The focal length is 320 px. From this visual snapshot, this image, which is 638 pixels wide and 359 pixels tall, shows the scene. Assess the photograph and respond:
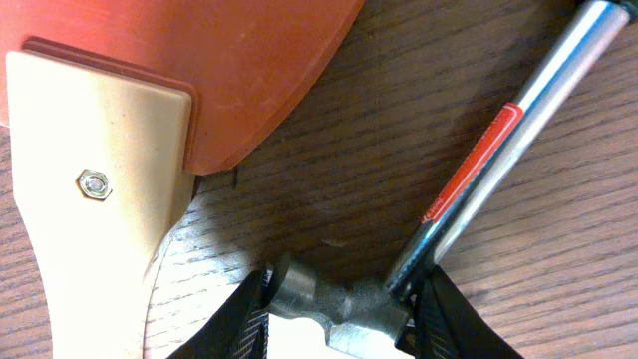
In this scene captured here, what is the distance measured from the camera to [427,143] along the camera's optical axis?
0.084 meters

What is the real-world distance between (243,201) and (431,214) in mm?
51

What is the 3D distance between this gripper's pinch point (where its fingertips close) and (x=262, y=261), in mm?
19

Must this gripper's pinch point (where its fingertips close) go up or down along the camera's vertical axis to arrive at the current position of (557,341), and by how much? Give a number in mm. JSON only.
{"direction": "down", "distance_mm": 20}

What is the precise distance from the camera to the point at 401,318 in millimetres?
87

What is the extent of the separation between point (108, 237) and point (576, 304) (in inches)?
5.37

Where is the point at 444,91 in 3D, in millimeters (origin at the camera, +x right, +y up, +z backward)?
(32, 22, -80)

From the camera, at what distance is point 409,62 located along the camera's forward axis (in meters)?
0.078

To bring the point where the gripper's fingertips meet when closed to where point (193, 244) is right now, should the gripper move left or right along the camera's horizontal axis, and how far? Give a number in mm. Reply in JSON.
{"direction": "left", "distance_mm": 35}

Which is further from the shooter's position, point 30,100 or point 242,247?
point 242,247

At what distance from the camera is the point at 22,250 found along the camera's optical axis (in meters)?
0.094

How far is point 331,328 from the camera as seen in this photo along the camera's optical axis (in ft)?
0.289

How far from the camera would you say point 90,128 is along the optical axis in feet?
0.213

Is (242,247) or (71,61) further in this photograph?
(242,247)

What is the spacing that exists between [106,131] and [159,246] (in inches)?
1.13

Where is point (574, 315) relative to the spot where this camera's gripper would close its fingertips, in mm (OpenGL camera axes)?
(84, -10, -9)

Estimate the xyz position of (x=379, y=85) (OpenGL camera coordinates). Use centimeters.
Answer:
(1.6, 2.3, -7.9)

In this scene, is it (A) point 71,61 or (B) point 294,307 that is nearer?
(A) point 71,61

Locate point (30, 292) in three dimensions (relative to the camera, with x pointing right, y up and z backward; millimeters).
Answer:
(-88, -35, -98)

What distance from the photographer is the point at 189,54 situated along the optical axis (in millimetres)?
66

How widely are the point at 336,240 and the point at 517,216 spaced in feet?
0.171

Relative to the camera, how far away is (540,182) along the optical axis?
0.290 ft

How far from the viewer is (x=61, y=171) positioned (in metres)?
0.068

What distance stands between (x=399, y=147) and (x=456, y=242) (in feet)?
0.113

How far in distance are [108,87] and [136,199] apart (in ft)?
0.079
